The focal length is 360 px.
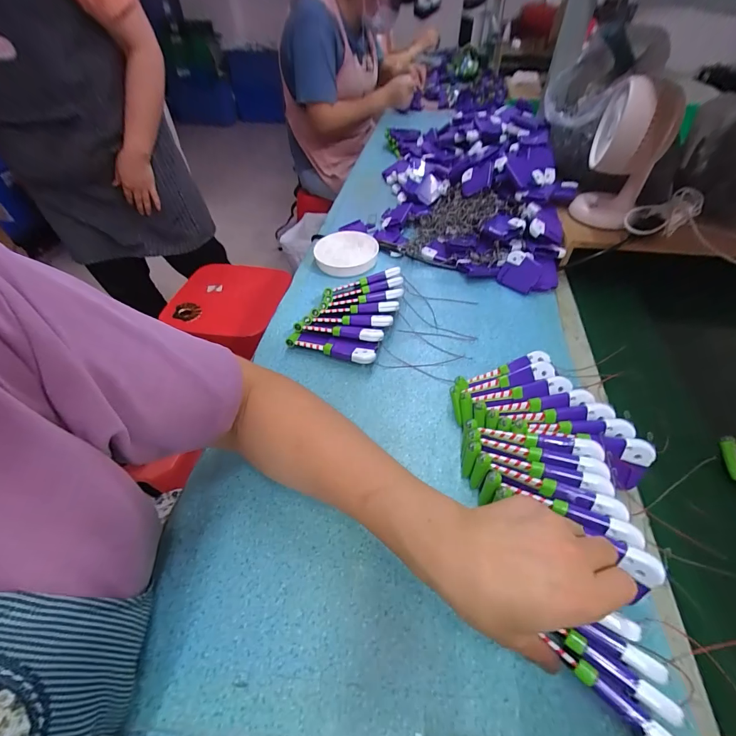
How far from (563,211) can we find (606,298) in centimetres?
16.5

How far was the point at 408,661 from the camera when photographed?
262 millimetres

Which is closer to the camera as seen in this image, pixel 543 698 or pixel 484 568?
pixel 484 568

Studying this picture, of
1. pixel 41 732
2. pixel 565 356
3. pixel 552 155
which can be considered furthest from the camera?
pixel 552 155

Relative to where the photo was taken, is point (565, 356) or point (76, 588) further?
point (565, 356)

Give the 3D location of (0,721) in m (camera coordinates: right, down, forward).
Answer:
(-0.157, 0.151, 0.152)

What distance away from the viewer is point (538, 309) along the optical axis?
523 mm

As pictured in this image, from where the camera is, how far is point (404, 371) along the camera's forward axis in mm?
454

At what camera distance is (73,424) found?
18.7cm

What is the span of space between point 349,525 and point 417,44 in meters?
2.624

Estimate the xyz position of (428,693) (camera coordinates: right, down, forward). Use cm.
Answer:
(4.3, 22.8, 25.0)

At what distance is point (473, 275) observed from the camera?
22.86 inches

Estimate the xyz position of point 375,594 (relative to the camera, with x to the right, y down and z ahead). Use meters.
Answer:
(0.006, 0.185, 0.291)

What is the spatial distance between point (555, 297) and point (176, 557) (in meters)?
0.575

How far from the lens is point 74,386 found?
0.591ft

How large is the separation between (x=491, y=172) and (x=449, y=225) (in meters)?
0.117

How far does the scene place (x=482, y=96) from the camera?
1288 millimetres

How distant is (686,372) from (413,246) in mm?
552

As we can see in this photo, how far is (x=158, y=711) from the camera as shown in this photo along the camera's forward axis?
248 millimetres

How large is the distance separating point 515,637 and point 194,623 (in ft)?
0.785

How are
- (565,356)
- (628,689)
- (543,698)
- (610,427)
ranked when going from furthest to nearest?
(565,356) → (610,427) → (543,698) → (628,689)

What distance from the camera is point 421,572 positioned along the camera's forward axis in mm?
220

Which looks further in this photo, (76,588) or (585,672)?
(585,672)
